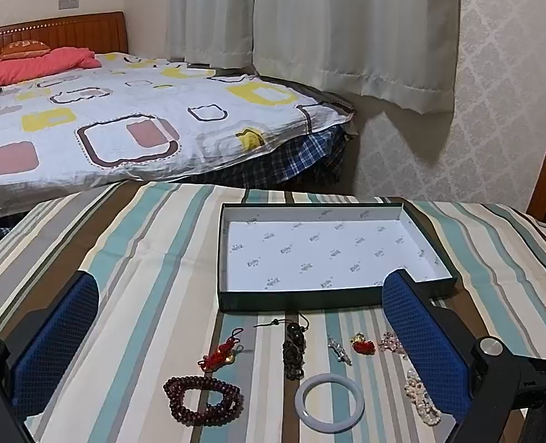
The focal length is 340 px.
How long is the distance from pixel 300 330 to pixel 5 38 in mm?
2712

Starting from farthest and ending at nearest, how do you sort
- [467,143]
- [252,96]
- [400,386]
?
[252,96]
[467,143]
[400,386]

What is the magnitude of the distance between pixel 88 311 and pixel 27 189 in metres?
0.646

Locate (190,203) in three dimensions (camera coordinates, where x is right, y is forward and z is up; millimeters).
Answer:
(-150, 617, 32)

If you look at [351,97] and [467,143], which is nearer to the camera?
[467,143]

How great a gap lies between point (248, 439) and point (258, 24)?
4.653 ft

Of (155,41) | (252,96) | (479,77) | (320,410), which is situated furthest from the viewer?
(155,41)

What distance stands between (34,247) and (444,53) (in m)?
1.115

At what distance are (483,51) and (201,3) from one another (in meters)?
1.259

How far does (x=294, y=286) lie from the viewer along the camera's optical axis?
0.458 metres

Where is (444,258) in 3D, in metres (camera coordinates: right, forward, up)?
(0.262, 0.478, -0.062)

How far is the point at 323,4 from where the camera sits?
3.170ft

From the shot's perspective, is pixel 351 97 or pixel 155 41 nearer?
pixel 351 97

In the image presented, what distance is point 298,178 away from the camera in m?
1.106

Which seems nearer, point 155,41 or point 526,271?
point 526,271

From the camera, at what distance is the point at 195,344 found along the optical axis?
36.4 centimetres

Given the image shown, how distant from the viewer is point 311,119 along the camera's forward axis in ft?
3.593

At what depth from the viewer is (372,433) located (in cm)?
28.0

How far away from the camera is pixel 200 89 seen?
3.937ft

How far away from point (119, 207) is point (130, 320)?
280 mm

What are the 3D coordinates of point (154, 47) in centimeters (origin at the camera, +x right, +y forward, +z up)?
(-84.2, 213.6, 124.1)

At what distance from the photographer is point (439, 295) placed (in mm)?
444

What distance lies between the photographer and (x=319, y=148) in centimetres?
106.4
